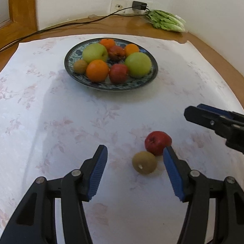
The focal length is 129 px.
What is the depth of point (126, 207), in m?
0.114
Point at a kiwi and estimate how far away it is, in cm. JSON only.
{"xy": [144, 162], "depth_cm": 12.5}
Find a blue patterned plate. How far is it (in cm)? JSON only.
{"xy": [70, 69], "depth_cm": 18.3}
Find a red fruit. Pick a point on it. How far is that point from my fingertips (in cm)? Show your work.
Where the fingertips would meet: at (134, 148), depth ≈ 13.1 cm
Red fruit: at (157, 143), depth ≈ 13.6 cm
Forward = object depth − fingertip depth = 13.6 − 13.1 = 0.5 cm
Right of the fingertips ≈ 2.6 cm
Down from the fingertips ≈ -0.4 cm
Total distance = √(forward² + right² + down²) = √(0.5² + 2.6² + (-0.4)²) = 2.7 cm
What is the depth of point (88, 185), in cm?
6.6
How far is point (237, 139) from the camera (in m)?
0.077
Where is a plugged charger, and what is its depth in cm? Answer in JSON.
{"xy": [139, 5], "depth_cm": 43.7}
